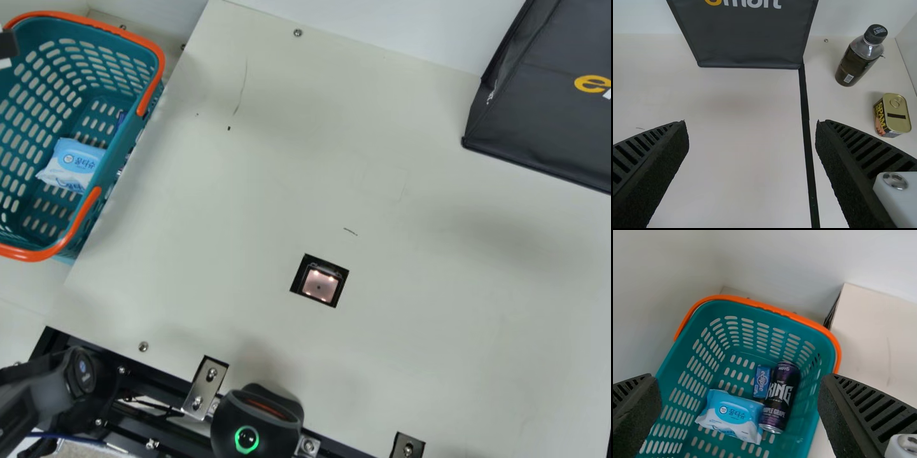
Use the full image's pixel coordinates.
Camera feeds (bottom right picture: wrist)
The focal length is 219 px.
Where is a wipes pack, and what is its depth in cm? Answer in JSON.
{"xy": [731, 416], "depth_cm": 47.0}
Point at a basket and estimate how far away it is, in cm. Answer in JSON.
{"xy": [800, 454], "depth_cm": 30.6}
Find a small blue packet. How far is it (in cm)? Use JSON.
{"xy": [761, 381], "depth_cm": 51.6}
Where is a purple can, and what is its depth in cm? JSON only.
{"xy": [781, 396], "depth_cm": 46.6}
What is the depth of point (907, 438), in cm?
6.3
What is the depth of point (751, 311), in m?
0.415
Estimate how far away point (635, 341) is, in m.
0.386
